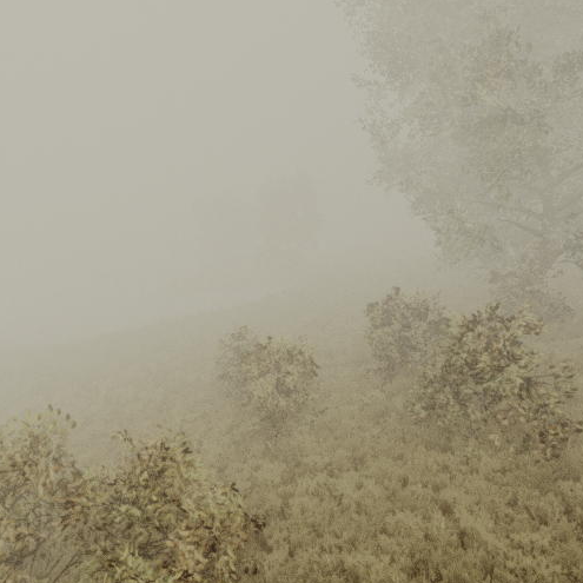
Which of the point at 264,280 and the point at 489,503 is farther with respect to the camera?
the point at 264,280

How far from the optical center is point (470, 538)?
658 centimetres

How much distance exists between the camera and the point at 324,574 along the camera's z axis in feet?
20.7

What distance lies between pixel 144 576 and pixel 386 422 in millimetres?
7337

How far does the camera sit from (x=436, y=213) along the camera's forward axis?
18.5 metres

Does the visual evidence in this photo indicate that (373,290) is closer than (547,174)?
No

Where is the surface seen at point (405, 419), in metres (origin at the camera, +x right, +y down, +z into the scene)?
(3.06, 3.48, 10.72)

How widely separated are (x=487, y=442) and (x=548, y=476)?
43.5 inches

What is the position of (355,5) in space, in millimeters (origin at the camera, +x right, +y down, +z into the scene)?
(2657, -12210, 15888)

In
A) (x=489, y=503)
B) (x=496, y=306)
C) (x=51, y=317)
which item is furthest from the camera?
(x=51, y=317)

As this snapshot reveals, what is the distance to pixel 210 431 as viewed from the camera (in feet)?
33.9

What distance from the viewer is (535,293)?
16.2 m

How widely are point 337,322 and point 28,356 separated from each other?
20.0m

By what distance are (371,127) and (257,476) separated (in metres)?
14.8

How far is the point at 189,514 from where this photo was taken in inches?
213

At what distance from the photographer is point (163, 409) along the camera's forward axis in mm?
13317

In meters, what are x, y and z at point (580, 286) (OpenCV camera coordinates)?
(14.54, -0.30, 20.49)

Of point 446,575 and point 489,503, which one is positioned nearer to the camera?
point 446,575

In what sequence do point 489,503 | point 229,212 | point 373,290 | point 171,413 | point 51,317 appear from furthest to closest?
point 229,212, point 51,317, point 373,290, point 171,413, point 489,503
